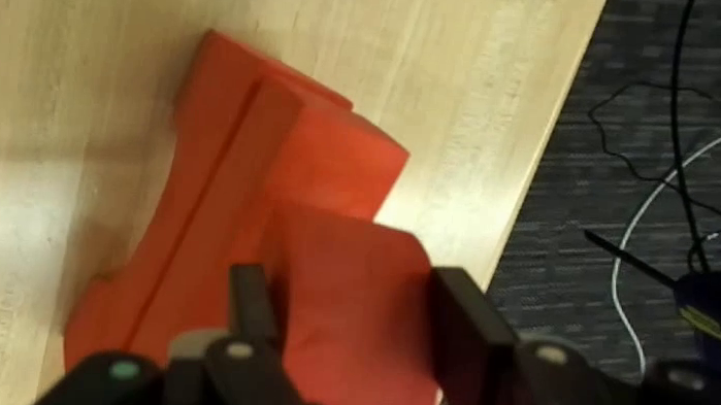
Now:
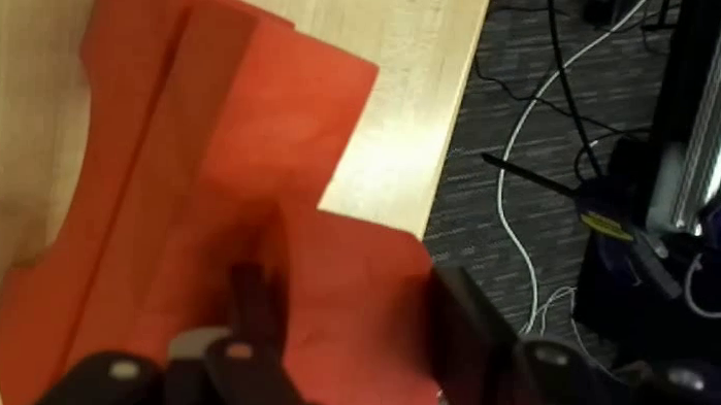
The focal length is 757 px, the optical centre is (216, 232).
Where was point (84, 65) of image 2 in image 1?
[176, 113]
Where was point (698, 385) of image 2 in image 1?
on the gripper
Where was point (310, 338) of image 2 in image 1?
moved
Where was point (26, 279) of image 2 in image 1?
[101, 290]
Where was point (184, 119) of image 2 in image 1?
[237, 175]
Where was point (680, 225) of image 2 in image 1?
out of view
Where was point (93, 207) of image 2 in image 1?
[161, 237]
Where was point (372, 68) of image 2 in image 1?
[401, 152]
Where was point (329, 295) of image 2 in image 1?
moved
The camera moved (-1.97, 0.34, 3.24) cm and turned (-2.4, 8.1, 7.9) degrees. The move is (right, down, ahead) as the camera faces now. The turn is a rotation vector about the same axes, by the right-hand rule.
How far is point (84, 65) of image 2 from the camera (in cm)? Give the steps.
Same point in image 1: (176, 113)
Lens distortion: small
Without the rotation = (176, 113) rotated by (2.4, -8.1, -7.9) degrees = (48, 92)
Shift in x = 48 - 84 = -36 px
Pixels from centre = 48 - 216 = -168 px
Depth = (focal length · move right - pixels from centre · move ahead) / shift = (757 · (-1.97) - (-168) · 3.24) / (-36) = (-1491.29 - (-544.32)) / (-36) = -946.97 / (-36) = 26.3 cm
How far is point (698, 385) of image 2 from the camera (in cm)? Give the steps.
Same point in image 1: it moves with the camera, so can't triangulate
Depth by eye ≈ 11.5 cm
